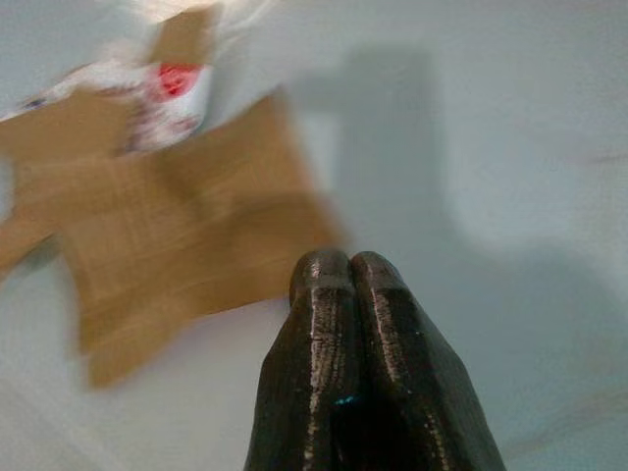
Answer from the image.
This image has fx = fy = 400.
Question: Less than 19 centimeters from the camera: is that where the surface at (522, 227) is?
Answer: Yes

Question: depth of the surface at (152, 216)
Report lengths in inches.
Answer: I'd say 5.2 inches.

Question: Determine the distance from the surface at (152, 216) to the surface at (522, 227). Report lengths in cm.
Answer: Around 12.3 centimeters.

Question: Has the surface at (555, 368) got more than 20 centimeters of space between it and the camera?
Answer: No

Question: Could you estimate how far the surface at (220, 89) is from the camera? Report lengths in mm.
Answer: It's 172 millimeters away.

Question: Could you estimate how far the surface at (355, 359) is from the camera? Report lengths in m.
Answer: It's about 0.062 meters away.

